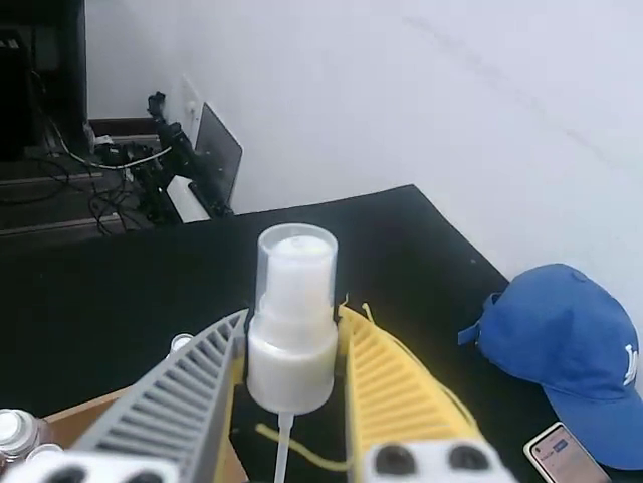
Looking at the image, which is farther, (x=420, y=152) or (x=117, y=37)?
(x=117, y=37)

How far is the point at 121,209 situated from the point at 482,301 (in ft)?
4.941

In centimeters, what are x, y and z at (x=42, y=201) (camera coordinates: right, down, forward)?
(-99.2, -12.3, 170.3)

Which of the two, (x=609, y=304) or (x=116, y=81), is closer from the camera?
(x=609, y=304)

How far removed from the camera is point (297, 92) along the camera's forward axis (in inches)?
44.70

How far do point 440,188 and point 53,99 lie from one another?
172.1cm

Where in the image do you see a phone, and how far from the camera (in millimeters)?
[563, 454], 500 millimeters

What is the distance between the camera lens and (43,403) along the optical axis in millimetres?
409

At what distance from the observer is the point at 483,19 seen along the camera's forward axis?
0.681m

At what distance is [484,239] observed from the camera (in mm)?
747

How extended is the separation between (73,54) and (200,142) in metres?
0.584

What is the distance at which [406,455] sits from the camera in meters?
0.076

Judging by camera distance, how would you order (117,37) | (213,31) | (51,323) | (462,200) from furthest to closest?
(117,37) > (213,31) > (462,200) > (51,323)

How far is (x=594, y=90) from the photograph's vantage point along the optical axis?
1.887 ft

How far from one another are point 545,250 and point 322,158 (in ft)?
1.873

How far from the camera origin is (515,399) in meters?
0.545

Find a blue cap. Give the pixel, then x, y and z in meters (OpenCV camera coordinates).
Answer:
[563,343], at (0.286, 0.123, 0.519)

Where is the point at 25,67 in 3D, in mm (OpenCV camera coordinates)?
(-1015, -596, 1632)

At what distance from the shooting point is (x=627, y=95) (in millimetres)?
545
